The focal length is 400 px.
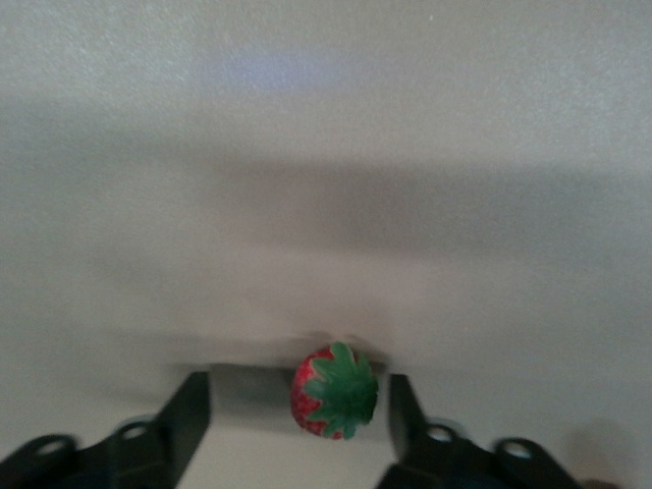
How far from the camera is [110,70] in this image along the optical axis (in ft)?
0.41

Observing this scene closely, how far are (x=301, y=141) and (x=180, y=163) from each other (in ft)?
0.14

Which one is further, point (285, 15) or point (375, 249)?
point (375, 249)

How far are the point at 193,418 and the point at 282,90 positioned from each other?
0.371ft

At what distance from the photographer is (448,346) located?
0.15 metres

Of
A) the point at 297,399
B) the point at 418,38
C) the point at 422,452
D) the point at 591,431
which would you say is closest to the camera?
the point at 422,452

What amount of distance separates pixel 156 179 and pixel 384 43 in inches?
3.44

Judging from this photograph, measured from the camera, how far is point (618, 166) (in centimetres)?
13.3

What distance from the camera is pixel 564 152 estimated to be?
132mm

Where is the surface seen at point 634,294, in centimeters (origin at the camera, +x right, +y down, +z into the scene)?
(11.5, 1.8, 14.7)

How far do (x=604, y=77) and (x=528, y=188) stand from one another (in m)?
0.04

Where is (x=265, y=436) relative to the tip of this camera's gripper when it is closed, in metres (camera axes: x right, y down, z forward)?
(-0.016, 0.021, 0.002)

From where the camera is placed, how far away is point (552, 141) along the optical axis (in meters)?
0.13

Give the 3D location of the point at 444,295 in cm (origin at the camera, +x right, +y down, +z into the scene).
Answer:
(4.3, 1.9, 14.7)

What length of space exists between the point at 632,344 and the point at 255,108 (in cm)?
16.8

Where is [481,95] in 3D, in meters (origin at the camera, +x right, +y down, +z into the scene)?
(0.049, -0.049, 0.126)

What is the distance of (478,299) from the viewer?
0.485 ft

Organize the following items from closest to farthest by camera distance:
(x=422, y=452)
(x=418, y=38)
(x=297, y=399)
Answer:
1. (x=422, y=452)
2. (x=418, y=38)
3. (x=297, y=399)

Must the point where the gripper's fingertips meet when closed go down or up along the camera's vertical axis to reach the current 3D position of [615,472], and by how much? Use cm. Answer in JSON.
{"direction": "down", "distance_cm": 3.9}

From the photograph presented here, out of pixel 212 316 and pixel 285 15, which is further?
pixel 212 316

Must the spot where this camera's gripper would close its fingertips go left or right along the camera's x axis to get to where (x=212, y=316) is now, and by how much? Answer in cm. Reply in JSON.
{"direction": "left", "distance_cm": 3.3}

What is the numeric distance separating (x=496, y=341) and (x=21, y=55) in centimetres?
19.1

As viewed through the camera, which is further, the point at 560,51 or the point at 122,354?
the point at 122,354

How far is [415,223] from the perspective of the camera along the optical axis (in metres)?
0.14

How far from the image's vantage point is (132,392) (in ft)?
0.52

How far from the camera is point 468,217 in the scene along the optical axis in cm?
13.8

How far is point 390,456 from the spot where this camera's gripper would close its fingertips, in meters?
0.05
